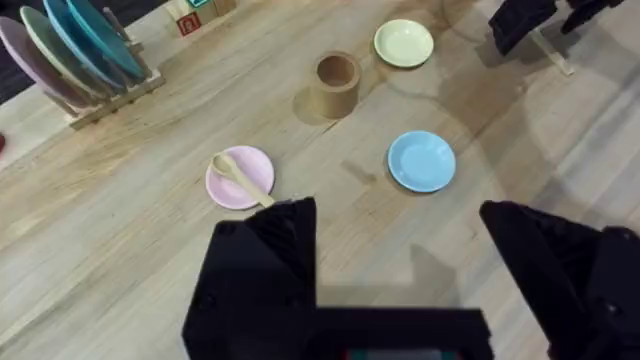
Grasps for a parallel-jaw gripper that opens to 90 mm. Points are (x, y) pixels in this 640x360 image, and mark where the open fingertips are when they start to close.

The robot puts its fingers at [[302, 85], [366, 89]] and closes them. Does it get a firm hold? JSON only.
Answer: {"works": true}

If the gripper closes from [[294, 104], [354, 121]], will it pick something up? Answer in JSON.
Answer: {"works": false, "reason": "slips"}

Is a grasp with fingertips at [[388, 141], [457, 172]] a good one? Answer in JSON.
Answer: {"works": true}

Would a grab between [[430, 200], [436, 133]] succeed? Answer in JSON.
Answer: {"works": true}

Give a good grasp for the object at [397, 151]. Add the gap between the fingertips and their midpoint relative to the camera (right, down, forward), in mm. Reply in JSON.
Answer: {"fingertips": [[387, 144], [453, 183]], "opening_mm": 90, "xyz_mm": [123, -24, 436]}

